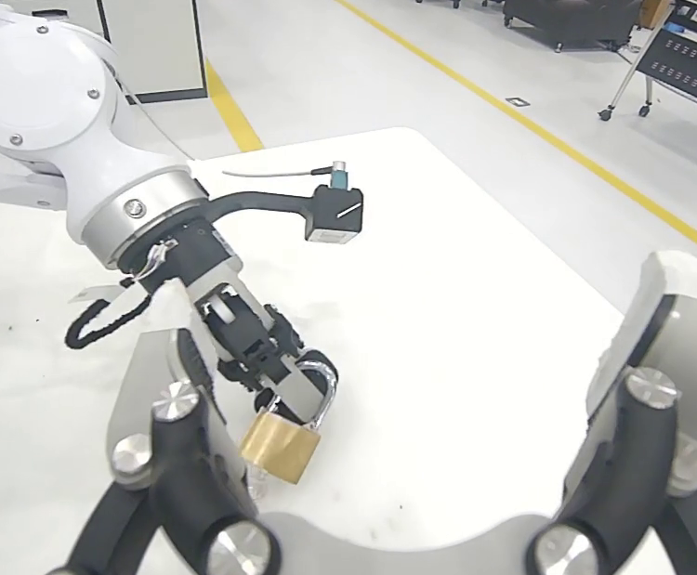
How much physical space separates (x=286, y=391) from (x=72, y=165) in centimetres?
18.6

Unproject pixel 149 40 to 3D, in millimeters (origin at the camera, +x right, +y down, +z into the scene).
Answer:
(-886, -1105, 1933)

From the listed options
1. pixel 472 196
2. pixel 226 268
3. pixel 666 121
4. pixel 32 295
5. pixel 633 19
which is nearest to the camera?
pixel 226 268

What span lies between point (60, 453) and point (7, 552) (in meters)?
0.07

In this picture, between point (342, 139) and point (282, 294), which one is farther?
point (342, 139)

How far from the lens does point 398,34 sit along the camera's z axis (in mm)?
3335

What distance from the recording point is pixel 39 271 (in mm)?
444

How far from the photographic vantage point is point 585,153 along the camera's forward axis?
2195mm

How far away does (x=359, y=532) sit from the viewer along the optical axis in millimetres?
296

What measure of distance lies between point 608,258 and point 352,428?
1.61 meters

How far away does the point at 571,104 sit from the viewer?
2.67 m

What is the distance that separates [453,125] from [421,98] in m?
0.36

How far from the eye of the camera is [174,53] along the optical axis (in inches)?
79.47

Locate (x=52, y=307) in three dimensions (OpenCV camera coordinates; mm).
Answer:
(-266, 18, 415)

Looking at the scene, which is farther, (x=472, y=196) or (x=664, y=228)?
(x=664, y=228)

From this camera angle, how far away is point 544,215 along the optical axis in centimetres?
176.0

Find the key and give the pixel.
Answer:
(258, 481)

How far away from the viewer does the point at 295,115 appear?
85.97 inches
